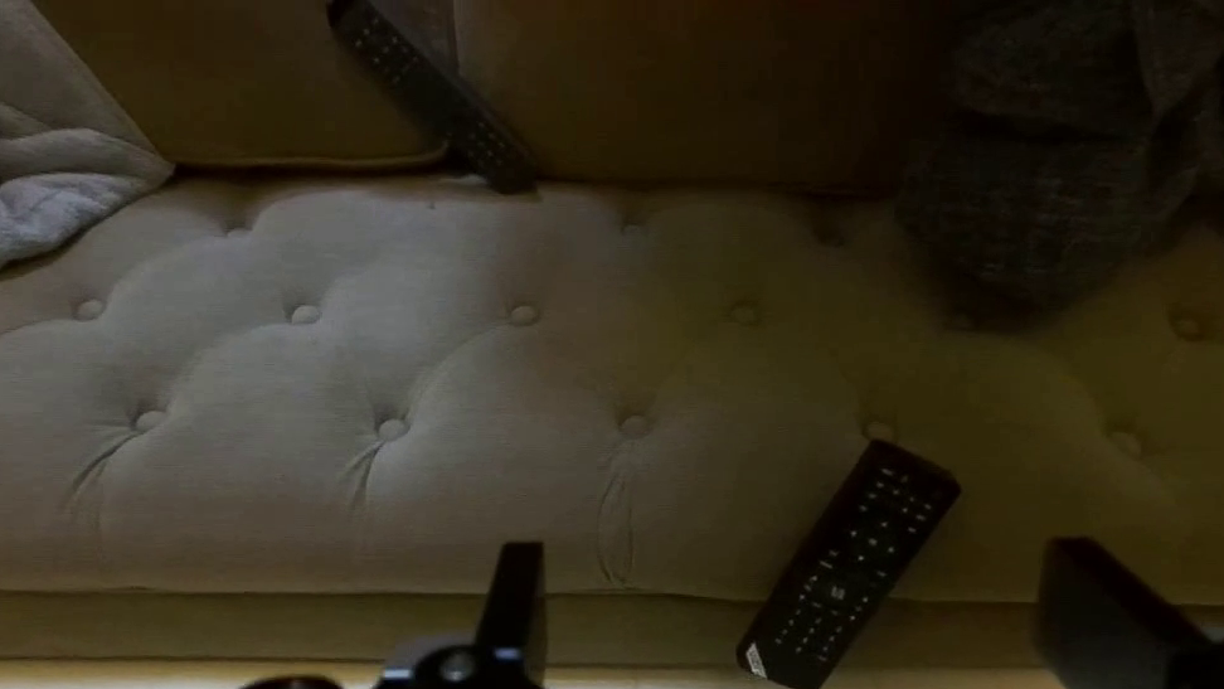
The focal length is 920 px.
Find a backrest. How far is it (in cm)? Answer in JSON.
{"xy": [299, 93], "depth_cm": 70.8}
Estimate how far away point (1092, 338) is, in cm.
64.9
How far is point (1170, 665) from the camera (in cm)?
12.5
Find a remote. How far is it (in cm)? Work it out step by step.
Pixel: (849, 567)
Opposite edges: (770, 680), (921, 459)
Apparent span = sqrt((921 - 770)**2 + (680 - 459)**2) = 268 px
True span ~ 16.1 cm
Distance from the camera = focal length * true span / apparent span = 920 * 16.1 / 268 = 55.3 cm
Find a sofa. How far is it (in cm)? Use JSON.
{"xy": [694, 102], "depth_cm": 70.0}
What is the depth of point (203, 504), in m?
0.56
